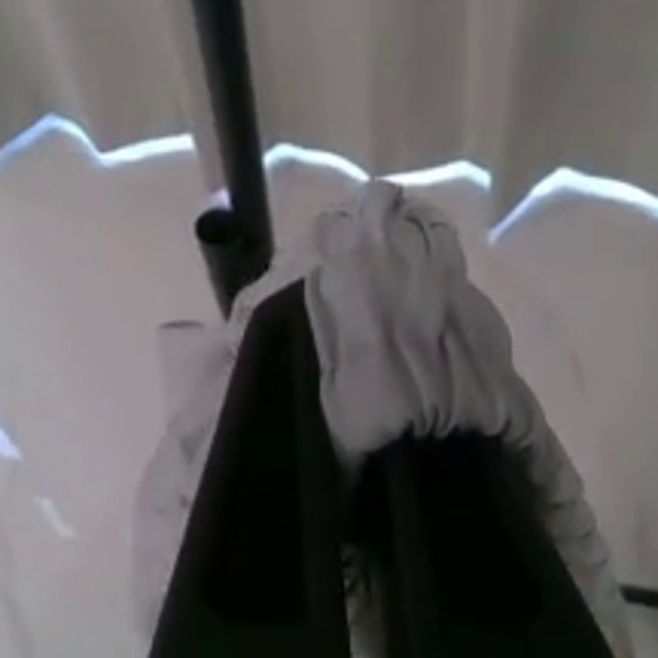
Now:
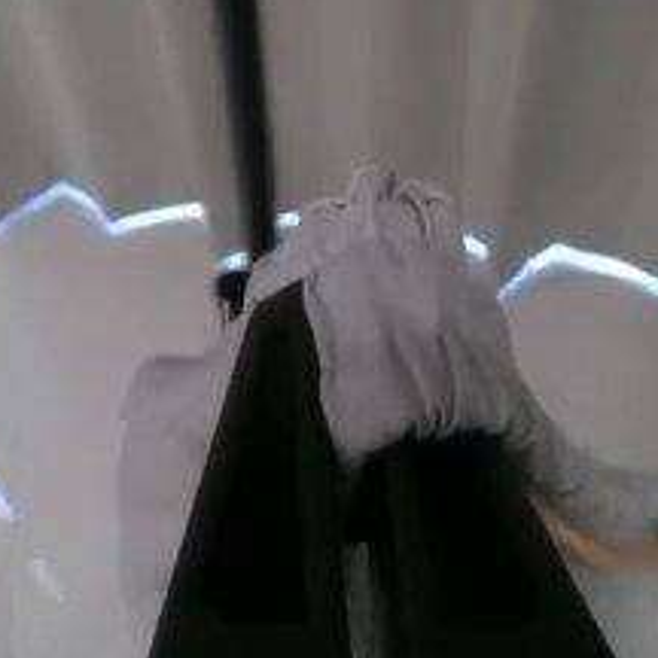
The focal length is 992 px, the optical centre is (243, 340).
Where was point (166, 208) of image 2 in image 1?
[157, 140]
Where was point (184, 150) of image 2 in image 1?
[176, 86]
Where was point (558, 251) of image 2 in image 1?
[564, 175]
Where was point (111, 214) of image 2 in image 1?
[102, 147]
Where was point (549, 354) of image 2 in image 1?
[555, 284]
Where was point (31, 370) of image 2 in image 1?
[26, 312]
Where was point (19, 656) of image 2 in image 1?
[22, 600]
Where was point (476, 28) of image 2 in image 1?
out of view
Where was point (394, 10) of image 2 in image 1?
out of view
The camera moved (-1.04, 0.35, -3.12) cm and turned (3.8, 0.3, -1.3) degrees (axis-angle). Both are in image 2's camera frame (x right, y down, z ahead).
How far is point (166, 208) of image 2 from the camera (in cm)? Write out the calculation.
In image 1: (157, 140)
Lens distortion: small
With the camera's turn undone = (157, 140) rotated by (-3.8, -0.3, 1.3) degrees = (157, 206)
Disparity in x = 157 − 166 = -9 px, too small to triangulate
Depth ≈ 158.3 cm
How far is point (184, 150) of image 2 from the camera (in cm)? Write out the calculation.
In image 1: (176, 86)
Lens distortion: small
With the camera's turn undone = (176, 86) rotated by (-3.8, -0.3, 1.3) degrees = (177, 153)
Disparity in x = 177 − 184 = -7 px, too small to triangulate
Depth ≈ 139.4 cm
